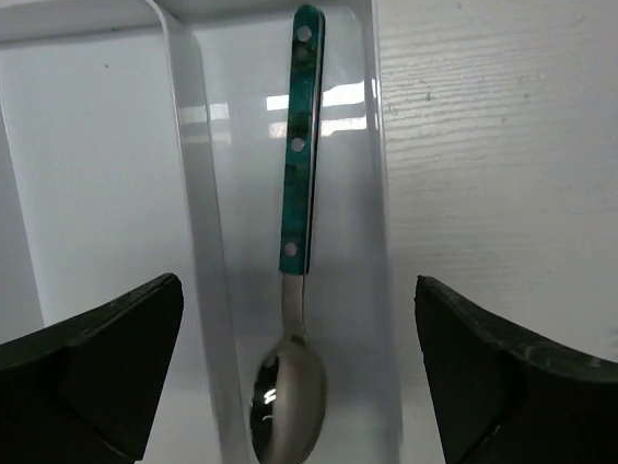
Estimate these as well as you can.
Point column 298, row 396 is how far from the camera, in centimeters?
Approximately 20.1 centimeters.
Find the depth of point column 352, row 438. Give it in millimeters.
Depth: 224 millimeters.
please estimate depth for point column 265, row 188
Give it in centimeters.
It's 20.4 centimeters away.
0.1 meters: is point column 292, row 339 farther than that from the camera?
Yes.
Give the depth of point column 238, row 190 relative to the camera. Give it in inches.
8.1 inches, roughly.
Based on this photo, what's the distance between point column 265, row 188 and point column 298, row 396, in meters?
Straight line: 0.099 meters.
